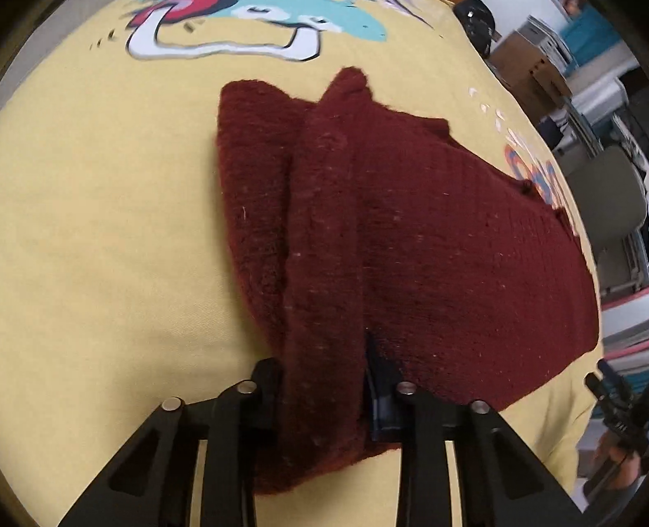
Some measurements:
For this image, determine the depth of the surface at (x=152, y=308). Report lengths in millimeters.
107 millimeters.
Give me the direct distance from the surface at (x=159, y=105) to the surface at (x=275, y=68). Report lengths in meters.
0.116 meters.
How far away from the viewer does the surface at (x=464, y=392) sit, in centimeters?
13.0 centimeters.
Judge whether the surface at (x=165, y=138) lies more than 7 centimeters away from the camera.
Yep.
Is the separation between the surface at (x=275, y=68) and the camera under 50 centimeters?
Yep.
